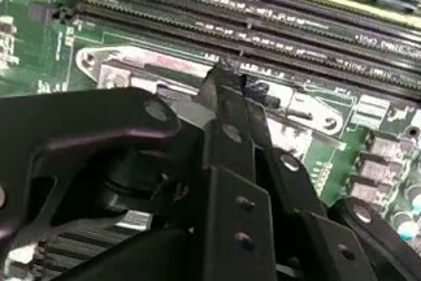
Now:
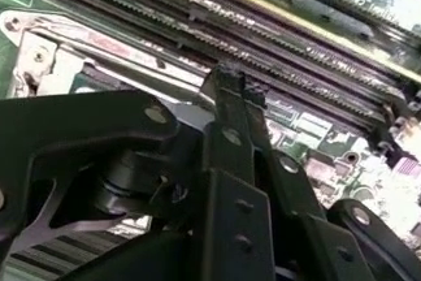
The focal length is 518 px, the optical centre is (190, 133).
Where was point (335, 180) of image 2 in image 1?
[401, 156]
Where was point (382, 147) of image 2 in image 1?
out of view
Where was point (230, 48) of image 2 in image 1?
[286, 49]
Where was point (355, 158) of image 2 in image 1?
[416, 131]
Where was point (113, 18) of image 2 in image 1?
[178, 40]
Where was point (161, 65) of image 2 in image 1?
hidden
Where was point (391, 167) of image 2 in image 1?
out of view
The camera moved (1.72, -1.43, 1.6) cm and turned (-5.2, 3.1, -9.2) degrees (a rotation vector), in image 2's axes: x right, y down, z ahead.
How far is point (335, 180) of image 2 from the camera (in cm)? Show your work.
Same point in image 1: (401, 156)
Lens distortion: small
Corrected for the turn = (401, 156) rotated by (5.2, -3.1, 9.2) degrees = (366, 140)
Parallax in y = 140 - 180 = -40 px
Pixels from centre = 140 - 133 = 7 px
Depth = (focal length * move down - pixels from centre * move ahead) / parallax = (518 * (-1.43) - 7 * 1.6) / (-40) = (-740.74 - 11.2) / (-40) = -751.94 / (-40) = 18.8 cm
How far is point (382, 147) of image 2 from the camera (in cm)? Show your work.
Same point in image 1: out of view, so can't triangulate
Depth by eye ≈ 16.5 cm
